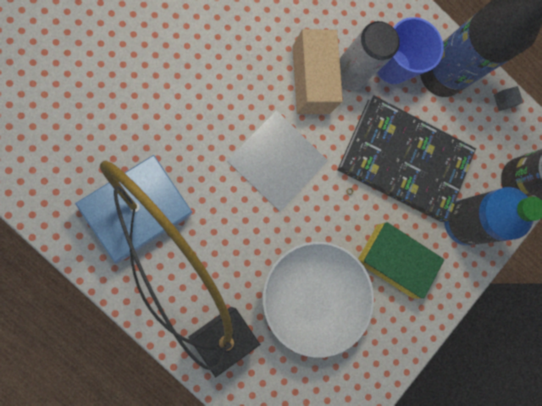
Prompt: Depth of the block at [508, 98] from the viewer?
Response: ~92.8 centimetres.

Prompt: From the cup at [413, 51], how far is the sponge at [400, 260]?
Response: ~31.5 centimetres.

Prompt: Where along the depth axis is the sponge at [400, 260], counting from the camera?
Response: ~85.1 centimetres.

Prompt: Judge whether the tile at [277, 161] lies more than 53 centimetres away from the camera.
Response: Yes.

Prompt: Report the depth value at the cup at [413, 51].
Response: ~91.0 centimetres.

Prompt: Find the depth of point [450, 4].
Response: ~203.7 centimetres.

